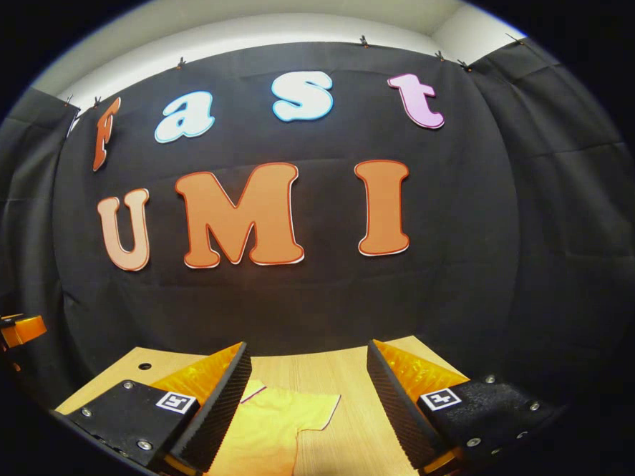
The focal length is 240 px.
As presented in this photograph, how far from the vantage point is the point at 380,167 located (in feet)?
2.014

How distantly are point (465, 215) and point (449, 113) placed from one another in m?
0.423

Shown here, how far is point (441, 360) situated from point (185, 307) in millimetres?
845

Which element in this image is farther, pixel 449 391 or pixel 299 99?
pixel 299 99

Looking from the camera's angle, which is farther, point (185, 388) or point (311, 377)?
point (311, 377)

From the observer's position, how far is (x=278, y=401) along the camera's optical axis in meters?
0.435

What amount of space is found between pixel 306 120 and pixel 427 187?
16.76 inches

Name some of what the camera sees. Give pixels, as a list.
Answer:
- shirt (266,439)
- table (345,439)

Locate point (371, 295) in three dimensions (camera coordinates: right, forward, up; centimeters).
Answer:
(16.8, 67.6, -19.9)

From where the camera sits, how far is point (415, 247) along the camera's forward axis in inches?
26.21

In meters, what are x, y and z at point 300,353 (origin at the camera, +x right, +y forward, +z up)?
(-0.053, 0.690, -0.448)

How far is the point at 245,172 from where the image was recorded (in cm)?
58.3

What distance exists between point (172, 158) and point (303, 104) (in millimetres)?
431

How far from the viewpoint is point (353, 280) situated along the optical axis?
2.167 ft

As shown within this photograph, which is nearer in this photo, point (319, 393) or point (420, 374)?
point (420, 374)

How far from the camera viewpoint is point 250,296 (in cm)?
63.8

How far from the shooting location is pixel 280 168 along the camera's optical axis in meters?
0.586

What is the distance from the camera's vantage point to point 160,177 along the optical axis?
55.7 cm
